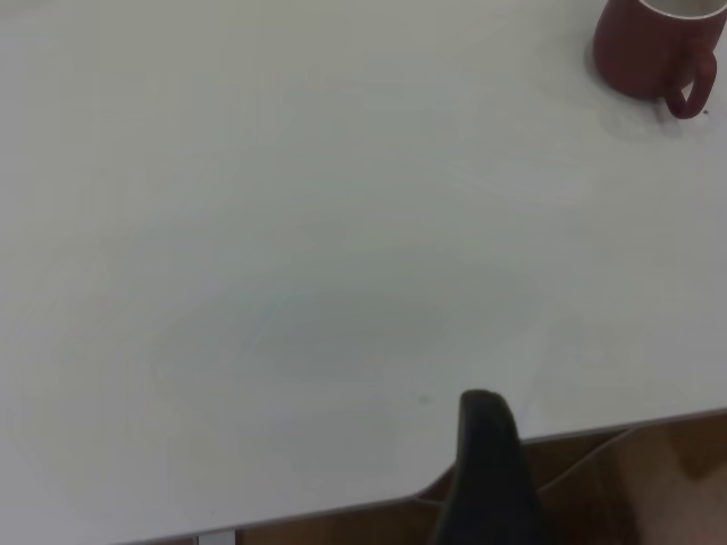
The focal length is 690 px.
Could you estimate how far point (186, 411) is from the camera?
0.484m

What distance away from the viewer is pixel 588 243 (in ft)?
1.767

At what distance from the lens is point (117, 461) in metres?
0.470

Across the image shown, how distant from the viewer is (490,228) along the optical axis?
1.786 ft

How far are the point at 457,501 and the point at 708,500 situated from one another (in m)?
1.387

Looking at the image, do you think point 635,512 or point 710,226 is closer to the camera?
point 710,226

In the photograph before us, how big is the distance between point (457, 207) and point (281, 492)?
253mm

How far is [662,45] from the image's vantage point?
53.5 centimetres

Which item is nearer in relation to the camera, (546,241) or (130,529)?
(130,529)

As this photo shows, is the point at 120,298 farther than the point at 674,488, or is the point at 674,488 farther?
the point at 674,488

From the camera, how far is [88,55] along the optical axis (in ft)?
2.039

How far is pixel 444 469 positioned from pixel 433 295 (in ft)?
1.389

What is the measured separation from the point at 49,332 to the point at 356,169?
0.262 metres

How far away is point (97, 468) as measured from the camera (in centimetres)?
46.8

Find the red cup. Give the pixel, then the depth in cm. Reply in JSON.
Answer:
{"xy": [656, 51], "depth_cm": 54.2}

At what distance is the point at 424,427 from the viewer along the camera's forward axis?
0.478 m

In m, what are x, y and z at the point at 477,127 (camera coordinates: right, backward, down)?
(0.089, -0.585, -0.129)

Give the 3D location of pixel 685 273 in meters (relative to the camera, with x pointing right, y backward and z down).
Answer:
(0.236, -0.527, -0.006)
